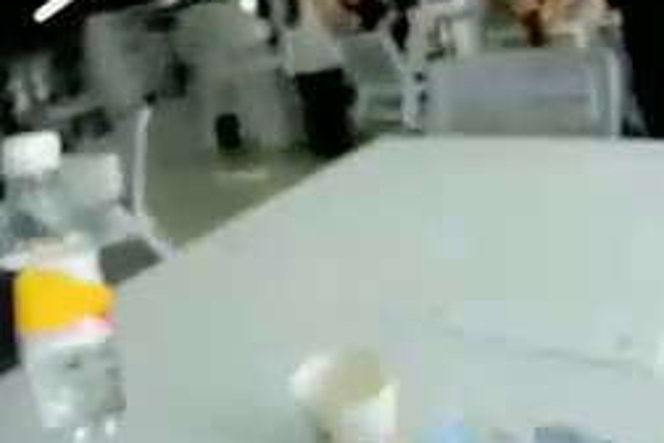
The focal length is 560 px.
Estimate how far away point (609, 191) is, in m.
0.69
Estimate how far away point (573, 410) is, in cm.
37.6
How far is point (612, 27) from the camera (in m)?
2.21
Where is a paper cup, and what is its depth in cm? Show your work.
Location: (343, 388)
Endpoints: (317, 424), (393, 382)
Span in pixels = √((393 - 317)² + (424 - 382)²) = 87 px
True span ≈ 6.0 cm
Distance from the camera = focal length · true span / span in pixels = 560 · 6.0 / 87 = 38.6 cm
